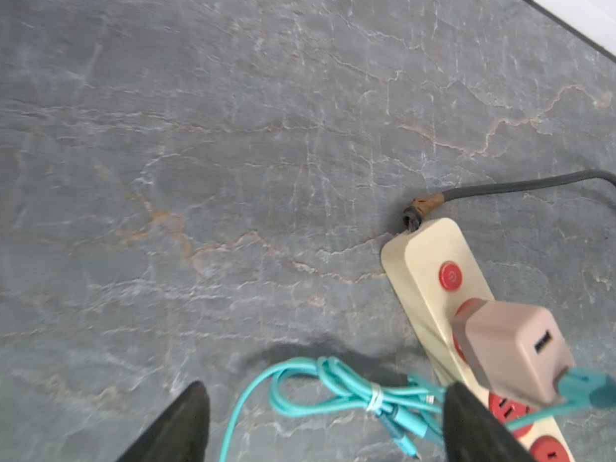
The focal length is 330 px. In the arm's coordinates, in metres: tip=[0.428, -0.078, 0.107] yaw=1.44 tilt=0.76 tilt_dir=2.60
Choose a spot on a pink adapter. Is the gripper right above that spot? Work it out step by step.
Pink adapter: at (509, 346)
Spot straight below the gripper: (263, 338)
Offset right in the image ≈ 0.100 m
Offset up in the image ≈ 0.001 m
Image right, in the arm's axes = (cos(yaw), sin(yaw)) = (cos(1.44), sin(1.44)) = (0.130, 0.991)
Image up, in the arm's axes = (-sin(yaw), cos(yaw)) = (-0.991, 0.130)
Move = offset right × image right + offset up × image up = 0.100 × (0.130, 0.991) + 0.001 × (-0.991, 0.130) = (0.012, 0.099) m
Goal = tip + move = (0.428, -0.078) + (0.012, 0.099) = (0.440, 0.021) m
Distance to move = √(0.012² + 0.099²) = 0.100 m
Lined up (within 0.02 m)? 0.100 ≥ 0.02, so no
